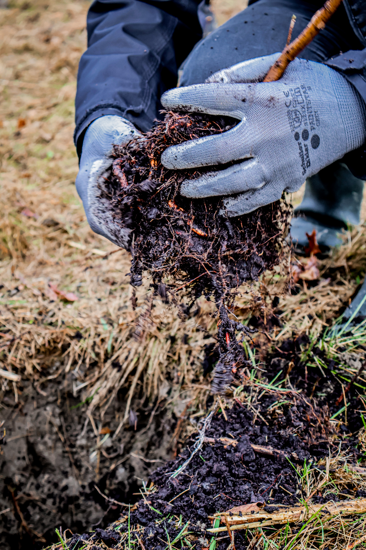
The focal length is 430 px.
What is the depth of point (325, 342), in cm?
57.5
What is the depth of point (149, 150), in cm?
44.4
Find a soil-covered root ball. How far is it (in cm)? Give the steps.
Location: (190, 221)
Edge pixels: (133, 140), (240, 360)
Apparent span = √((240 - 133)² + (360 - 140)²) = 245 px
Actual span ≈ 26.3 cm
Distance = focal length × actual span / apparent span = 430 × 26.3 / 245 = 46.2 cm
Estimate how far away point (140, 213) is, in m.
0.462
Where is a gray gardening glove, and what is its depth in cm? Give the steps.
Location: (98, 171)
Edge pixels: (100, 233), (106, 115)
Apparent span = √((106 - 100)² + (233 - 115)²) = 118 px
Actual span ≈ 14.5 cm
Distance = focal length × actual span / apparent span = 430 × 14.5 / 118 = 52.8 cm
